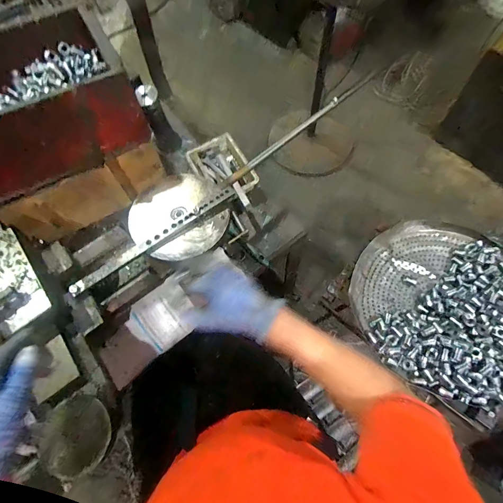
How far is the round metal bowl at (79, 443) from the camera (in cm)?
43.6
